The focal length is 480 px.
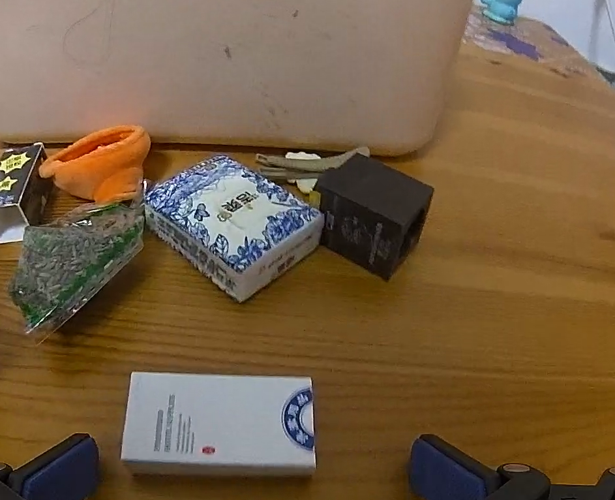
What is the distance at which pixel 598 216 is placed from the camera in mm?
259

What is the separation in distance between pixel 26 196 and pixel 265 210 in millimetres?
113

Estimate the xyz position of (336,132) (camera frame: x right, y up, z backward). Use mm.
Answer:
(15, 60, -243)

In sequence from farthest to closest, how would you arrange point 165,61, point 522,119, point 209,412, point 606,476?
1. point 522,119
2. point 165,61
3. point 209,412
4. point 606,476

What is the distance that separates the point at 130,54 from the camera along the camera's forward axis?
0.21 m

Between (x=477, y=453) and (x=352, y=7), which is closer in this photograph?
(x=477, y=453)

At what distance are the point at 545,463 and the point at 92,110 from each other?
261 millimetres

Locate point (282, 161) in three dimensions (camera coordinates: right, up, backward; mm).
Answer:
(-12, 43, -237)

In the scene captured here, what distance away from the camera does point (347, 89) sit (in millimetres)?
223

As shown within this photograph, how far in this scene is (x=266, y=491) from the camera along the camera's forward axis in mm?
137

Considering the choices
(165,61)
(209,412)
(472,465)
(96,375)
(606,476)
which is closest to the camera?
(606,476)

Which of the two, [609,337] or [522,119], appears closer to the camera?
[609,337]

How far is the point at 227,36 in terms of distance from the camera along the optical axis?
20.1 cm

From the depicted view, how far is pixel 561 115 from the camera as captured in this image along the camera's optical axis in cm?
35.1

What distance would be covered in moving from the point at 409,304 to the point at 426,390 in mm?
39

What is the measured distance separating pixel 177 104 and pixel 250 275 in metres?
0.11

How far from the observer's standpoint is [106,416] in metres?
0.15

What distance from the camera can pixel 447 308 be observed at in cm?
19.5

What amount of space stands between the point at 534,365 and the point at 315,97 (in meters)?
0.15

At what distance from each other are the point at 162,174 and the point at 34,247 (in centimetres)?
9.2

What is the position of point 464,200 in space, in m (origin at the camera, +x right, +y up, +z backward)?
(0.082, 0.028, -0.249)

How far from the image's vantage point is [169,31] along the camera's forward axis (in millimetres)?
197

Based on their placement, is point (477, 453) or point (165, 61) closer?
point (477, 453)
